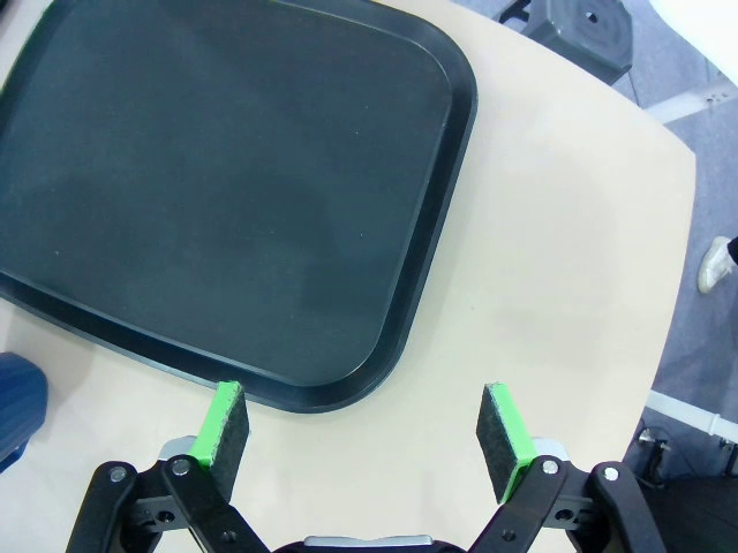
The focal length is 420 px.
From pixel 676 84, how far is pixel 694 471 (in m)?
1.667

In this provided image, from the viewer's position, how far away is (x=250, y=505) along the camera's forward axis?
0.836 ft

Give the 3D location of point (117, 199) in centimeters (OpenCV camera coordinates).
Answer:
(-16.3, -5.5, 23.0)

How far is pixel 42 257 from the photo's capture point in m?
0.222

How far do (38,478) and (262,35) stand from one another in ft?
1.234

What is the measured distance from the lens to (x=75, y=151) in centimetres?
22.3

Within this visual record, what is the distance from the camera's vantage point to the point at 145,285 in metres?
0.235

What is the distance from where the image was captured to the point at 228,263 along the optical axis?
24.3 cm

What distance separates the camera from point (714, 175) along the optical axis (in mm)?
1296

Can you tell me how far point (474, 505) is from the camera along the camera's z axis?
27.8 cm

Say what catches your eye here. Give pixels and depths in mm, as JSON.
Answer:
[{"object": "mug", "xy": [19, 407], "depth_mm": 187}]

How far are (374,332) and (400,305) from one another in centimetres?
2.4

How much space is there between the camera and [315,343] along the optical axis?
0.252 m

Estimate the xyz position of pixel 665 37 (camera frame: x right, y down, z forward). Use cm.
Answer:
(129.8, -109.0, 124.8)

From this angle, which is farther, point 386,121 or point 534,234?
point 534,234

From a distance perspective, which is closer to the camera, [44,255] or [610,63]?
[44,255]

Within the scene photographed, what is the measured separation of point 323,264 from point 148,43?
0.202m

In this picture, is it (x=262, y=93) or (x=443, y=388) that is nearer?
(x=262, y=93)
